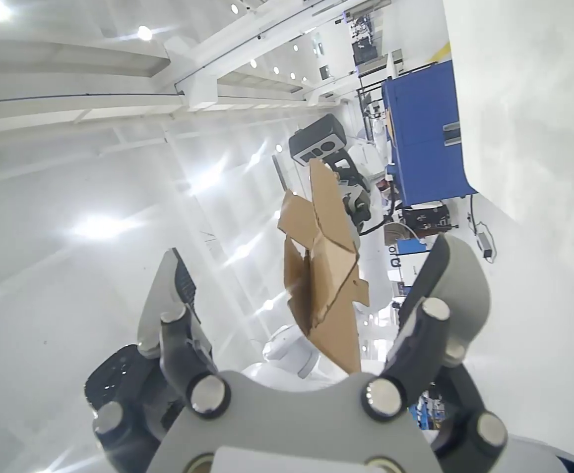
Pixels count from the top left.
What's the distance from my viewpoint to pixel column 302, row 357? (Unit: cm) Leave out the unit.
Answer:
61.9
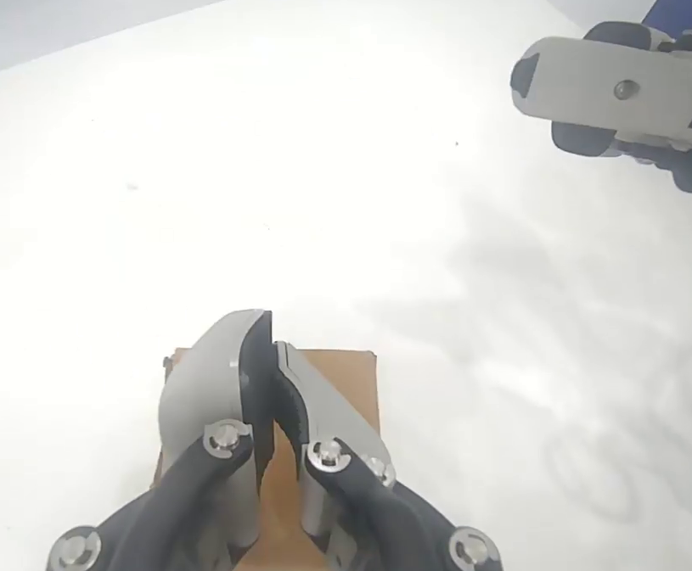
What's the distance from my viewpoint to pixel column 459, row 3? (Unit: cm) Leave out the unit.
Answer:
47.0
